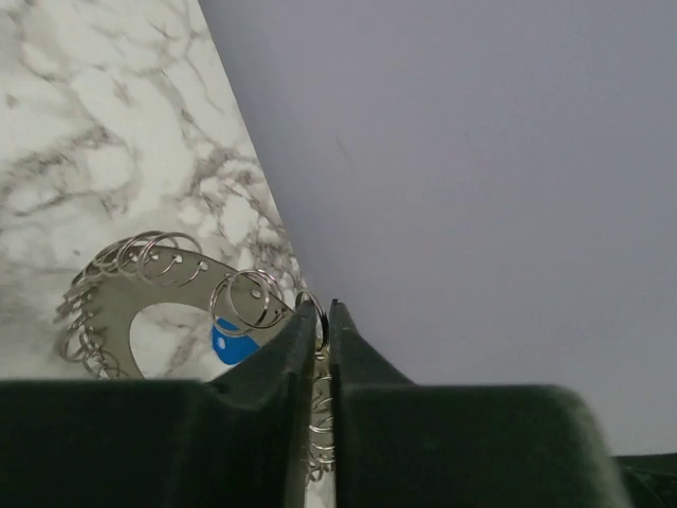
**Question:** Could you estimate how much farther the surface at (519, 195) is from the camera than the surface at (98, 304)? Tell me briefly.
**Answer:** I'd say 25.2cm.

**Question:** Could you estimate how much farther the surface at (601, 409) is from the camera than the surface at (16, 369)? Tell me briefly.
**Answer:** I'd say 27.1cm.

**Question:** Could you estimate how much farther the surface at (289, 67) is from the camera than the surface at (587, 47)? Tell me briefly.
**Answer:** I'd say 8.6cm.

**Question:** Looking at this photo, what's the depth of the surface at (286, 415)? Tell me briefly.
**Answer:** 7.0cm.

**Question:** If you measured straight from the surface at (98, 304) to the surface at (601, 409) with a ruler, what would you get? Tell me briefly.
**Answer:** I'd say 50.7cm.

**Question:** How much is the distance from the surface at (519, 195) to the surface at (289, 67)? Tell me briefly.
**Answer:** 27.3cm

